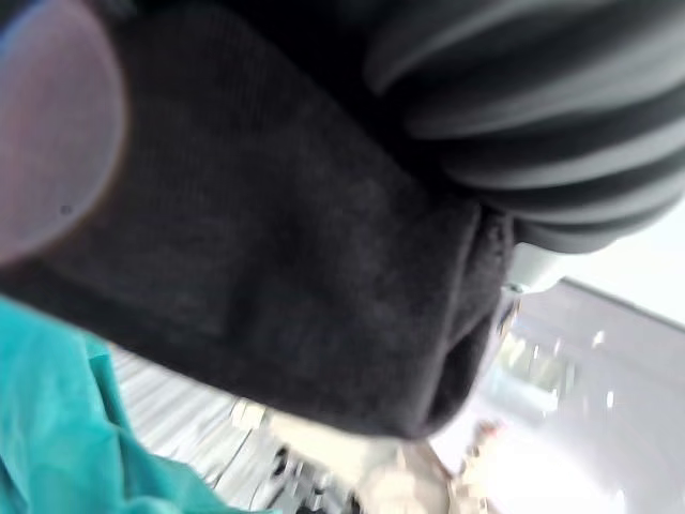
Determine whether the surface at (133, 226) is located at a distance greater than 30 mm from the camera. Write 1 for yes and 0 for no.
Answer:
1
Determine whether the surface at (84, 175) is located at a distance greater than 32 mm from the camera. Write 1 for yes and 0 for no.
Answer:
1
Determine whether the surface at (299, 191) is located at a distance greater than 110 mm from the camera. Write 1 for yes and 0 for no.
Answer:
0
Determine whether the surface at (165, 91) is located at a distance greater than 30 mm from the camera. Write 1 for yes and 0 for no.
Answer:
1
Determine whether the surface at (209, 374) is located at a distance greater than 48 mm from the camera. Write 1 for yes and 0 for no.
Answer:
1
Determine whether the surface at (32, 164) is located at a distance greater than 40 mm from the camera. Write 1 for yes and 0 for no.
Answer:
1
